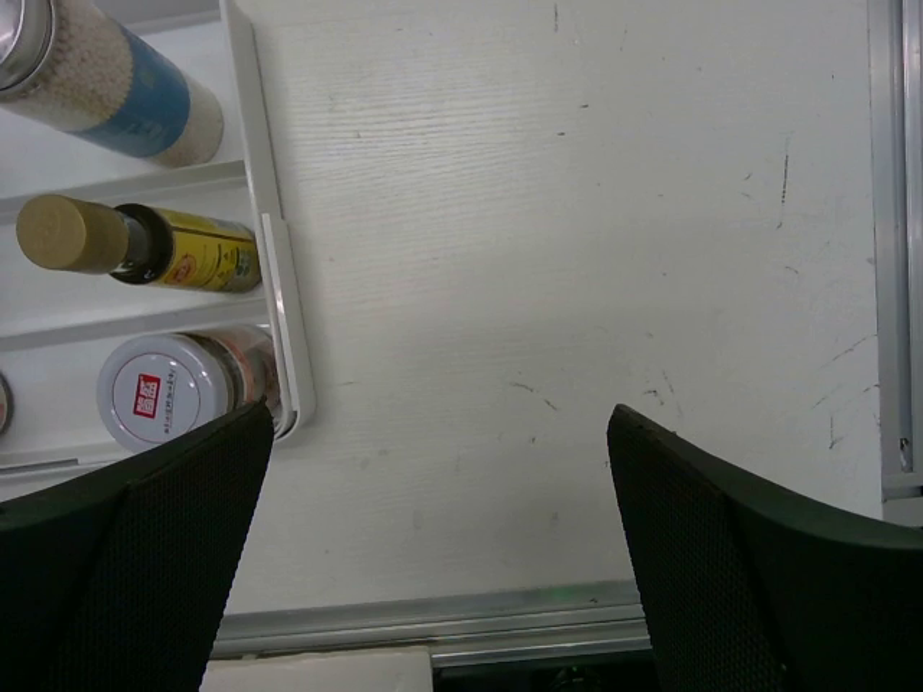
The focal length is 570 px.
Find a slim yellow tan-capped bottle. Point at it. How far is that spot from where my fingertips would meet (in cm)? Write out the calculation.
Where the fingertips would meet: at (437, 417), depth ≈ 14.9 cm
Slim yellow tan-capped bottle: at (136, 244), depth ≈ 23.3 cm
Ahead = object depth − fingertip depth = 23.3 − 14.9 = 8.4 cm
Right of the fingertips ≈ -12.9 cm
Down from the fingertips ≈ -6.2 cm
Distance = √(ahead² + right² + down²) = √(8.4² + (-12.9)² + (-6.2)²) = 16.6 cm
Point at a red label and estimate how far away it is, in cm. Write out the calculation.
Pixel: (149, 385)
Edge pixels: (143, 415), (150, 375)
Span in pixels = √((150 − 143)² + (415 − 375)²) = 41 px
Actual span ≈ 2.0 cm
Depth = focal length × actual span / span in pixels = 570 × 2.0 / 41 = 27.8 cm
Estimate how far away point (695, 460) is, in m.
0.105
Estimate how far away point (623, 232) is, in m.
0.355
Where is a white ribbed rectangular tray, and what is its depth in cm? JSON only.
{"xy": [65, 320], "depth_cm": 36.6}
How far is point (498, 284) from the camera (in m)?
0.361
